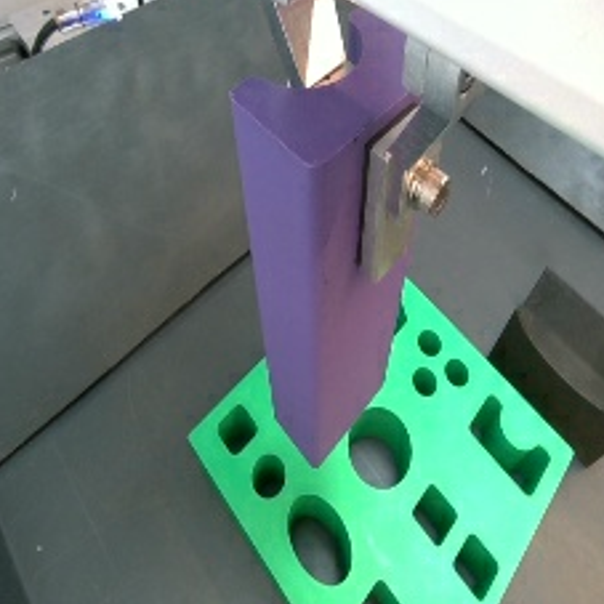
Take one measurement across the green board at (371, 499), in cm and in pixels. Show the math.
True size ≈ 22.8 cm
Opposite edges: (280, 586), (500, 377)
Size in the image = √((500 − 280)² + (586 − 377)²) = 303 px
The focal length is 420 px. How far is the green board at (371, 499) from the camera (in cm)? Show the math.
Distance from the camera = focal length × true size / size in the image = 420 × 22.8 / 303 = 31.6 cm
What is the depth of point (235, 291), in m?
0.456
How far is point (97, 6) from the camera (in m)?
0.765
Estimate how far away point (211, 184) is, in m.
0.519
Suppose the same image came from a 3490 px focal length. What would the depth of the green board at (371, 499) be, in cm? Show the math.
Distance from the camera = focal length × true size / size in the image = 3490 × 22.8 / 303 = 262.6 cm
